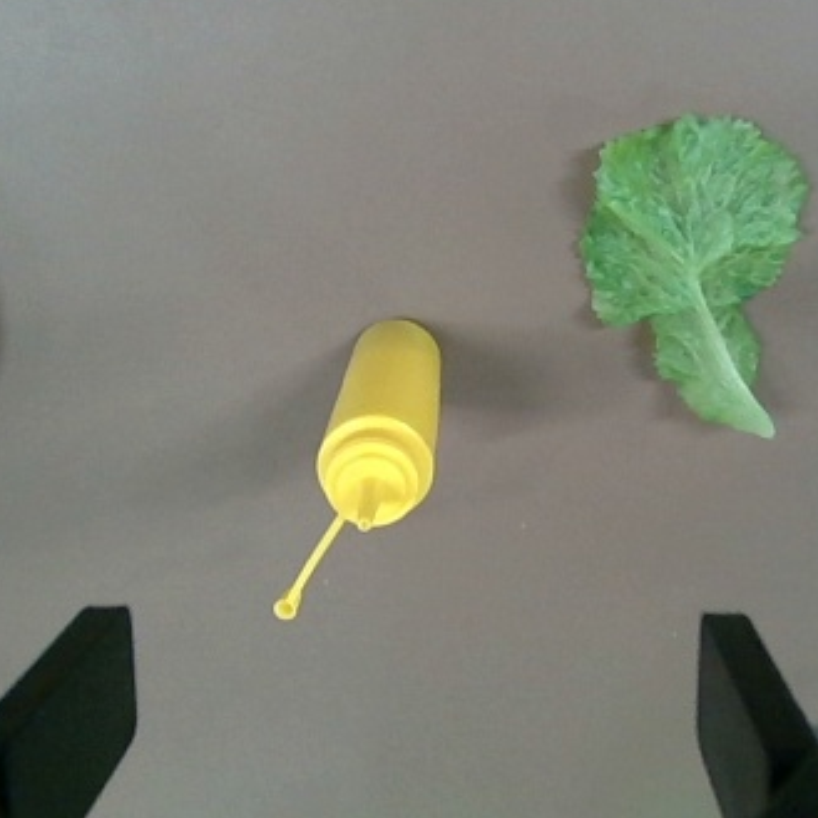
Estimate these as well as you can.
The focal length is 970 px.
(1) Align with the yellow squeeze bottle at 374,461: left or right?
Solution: left
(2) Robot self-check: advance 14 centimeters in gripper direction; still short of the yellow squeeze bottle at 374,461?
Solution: yes
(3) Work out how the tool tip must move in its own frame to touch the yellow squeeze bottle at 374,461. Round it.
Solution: 3 centimeters to the left, 4 centimeters down and 22 centimeters forward
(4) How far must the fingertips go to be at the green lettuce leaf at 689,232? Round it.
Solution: 35 centimeters
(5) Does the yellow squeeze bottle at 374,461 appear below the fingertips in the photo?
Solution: no
